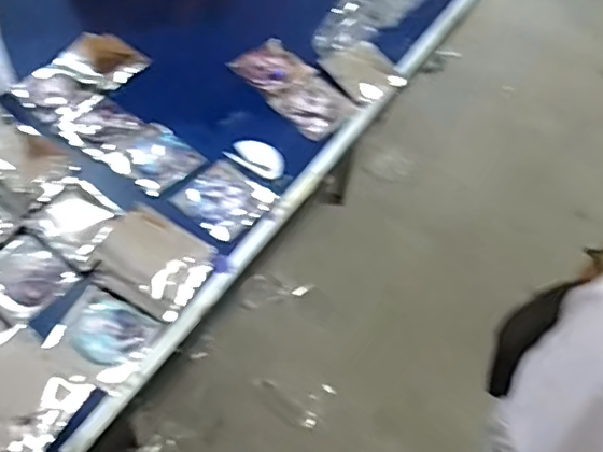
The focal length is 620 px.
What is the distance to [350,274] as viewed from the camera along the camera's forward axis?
5.477 ft

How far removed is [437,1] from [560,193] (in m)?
1.069

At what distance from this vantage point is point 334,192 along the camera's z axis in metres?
1.727

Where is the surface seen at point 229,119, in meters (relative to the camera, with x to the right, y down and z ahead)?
(-0.100, -0.147, 0.864)

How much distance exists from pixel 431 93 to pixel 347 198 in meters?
0.466

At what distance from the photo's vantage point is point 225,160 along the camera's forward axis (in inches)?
32.50

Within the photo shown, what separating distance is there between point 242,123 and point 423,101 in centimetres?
121.0

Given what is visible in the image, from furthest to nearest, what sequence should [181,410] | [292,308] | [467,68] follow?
[467,68] > [292,308] > [181,410]

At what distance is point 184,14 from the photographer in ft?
3.456

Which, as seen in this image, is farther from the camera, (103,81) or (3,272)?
(103,81)

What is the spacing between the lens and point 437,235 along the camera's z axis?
182.8 cm

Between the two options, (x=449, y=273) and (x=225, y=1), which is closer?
(x=225, y=1)

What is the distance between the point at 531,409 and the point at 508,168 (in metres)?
1.365

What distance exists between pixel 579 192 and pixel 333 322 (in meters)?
0.875

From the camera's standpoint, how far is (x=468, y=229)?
1866mm

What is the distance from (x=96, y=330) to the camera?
25.55 inches

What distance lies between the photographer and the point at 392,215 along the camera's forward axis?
5.933 feet

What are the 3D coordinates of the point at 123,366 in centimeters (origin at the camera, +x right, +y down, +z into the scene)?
(-18.7, 14.8, 63.4)

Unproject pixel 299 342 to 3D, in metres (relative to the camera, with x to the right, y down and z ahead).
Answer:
(-0.006, 0.282, 1.510)

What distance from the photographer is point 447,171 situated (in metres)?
1.936

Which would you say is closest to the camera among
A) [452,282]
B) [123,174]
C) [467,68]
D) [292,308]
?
[123,174]

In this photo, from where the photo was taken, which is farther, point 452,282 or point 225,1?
point 452,282

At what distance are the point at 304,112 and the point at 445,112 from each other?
1175mm
